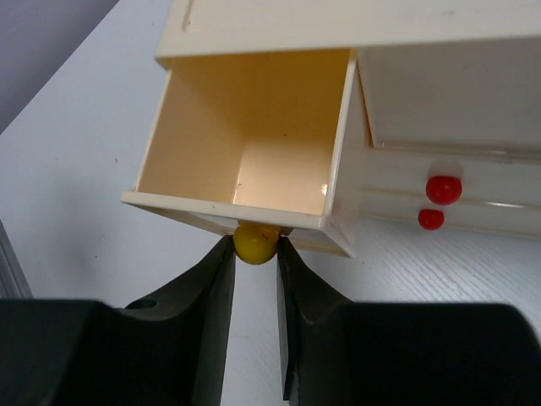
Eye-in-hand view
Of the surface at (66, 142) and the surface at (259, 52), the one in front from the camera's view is the surface at (259, 52).
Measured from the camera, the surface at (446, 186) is 7 in away.
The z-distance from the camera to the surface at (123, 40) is 21 in.
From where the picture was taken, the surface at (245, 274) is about 14 in away.
